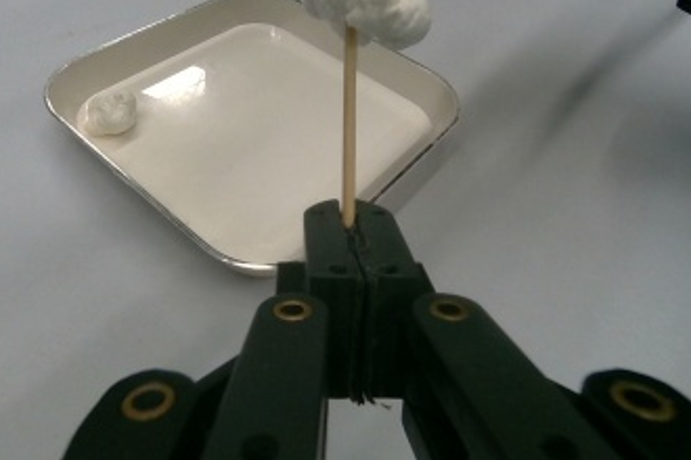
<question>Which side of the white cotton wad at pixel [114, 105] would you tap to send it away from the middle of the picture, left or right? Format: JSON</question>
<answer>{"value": "right"}</answer>
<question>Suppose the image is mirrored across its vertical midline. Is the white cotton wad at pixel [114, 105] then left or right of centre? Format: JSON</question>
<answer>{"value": "right"}</answer>
